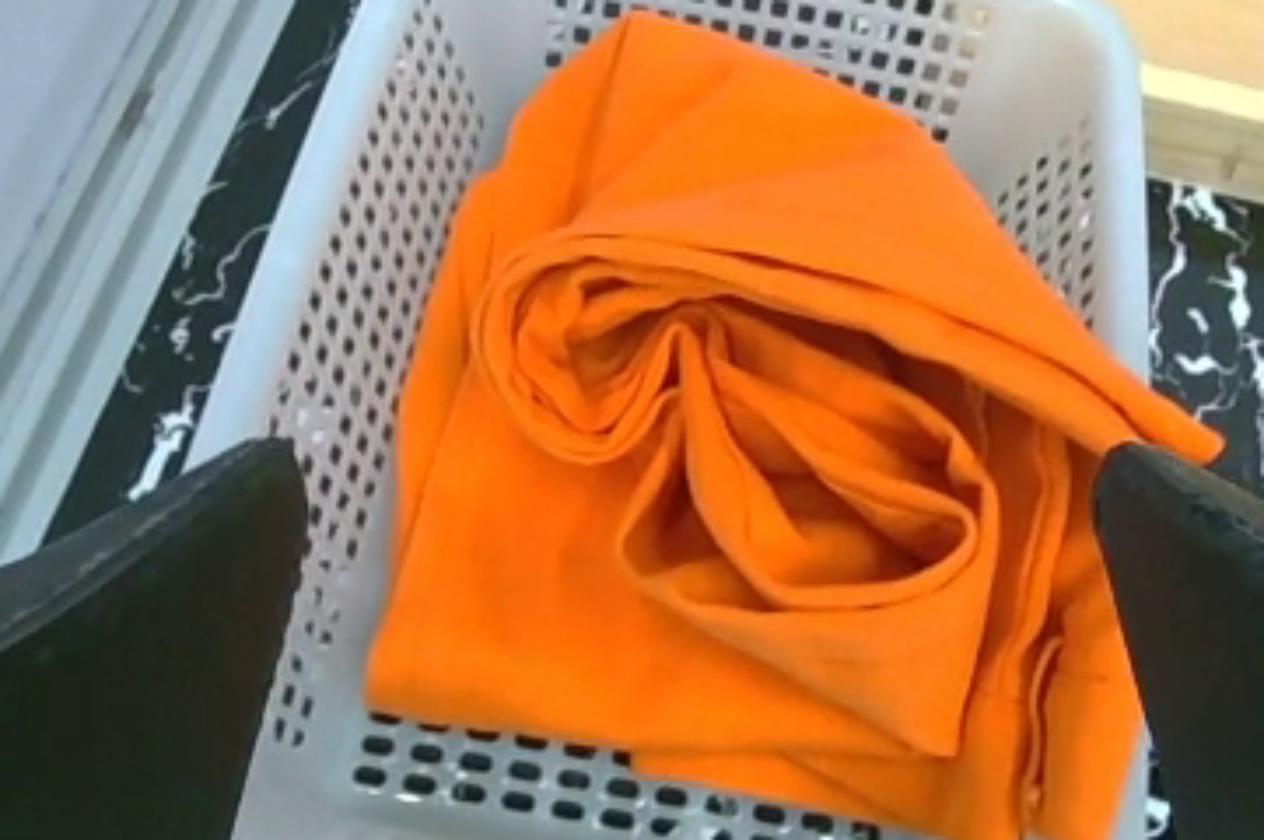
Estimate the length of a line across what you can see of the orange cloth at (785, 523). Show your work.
Physical size ≈ 21.6 cm
Opposite edges: (723, 782), (885, 108)
Size in the image = √((885 − 723)² + (782 − 108)²) = 693 px
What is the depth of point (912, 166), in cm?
40.4
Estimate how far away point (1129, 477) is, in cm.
14.2
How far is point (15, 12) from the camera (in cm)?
51.3
